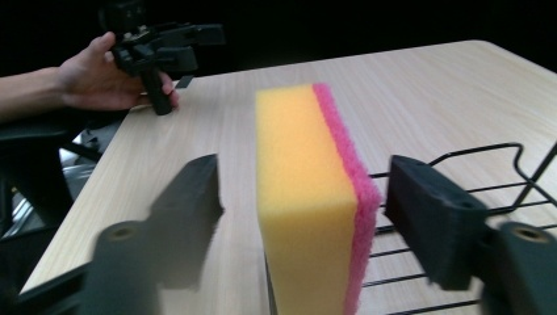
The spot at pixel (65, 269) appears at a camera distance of 9.0 inches.
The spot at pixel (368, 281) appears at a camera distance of 7.7 inches.
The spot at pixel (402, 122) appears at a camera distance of 13.0 inches.
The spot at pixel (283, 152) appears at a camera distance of 3.4 inches.
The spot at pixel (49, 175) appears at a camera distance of 17.9 inches.
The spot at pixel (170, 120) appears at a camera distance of 15.5 inches.
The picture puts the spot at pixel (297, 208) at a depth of 2.8 inches.
